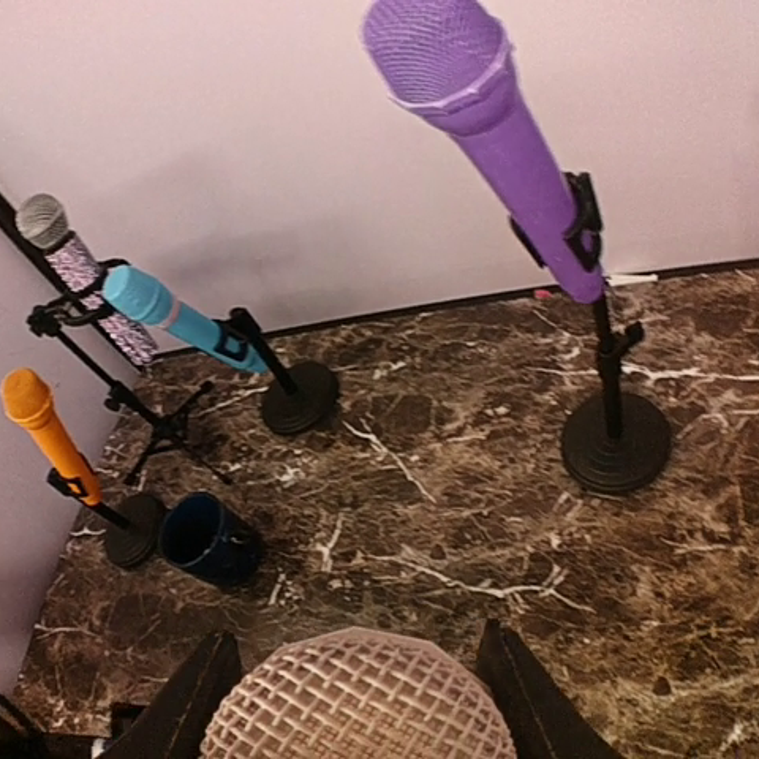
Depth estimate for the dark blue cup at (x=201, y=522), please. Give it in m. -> Around 0.581 m
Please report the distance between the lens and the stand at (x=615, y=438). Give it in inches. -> Around 18.8 in
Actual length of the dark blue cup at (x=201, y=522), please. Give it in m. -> Around 0.113 m
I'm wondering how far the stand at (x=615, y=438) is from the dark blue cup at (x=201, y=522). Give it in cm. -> Around 44.8 cm
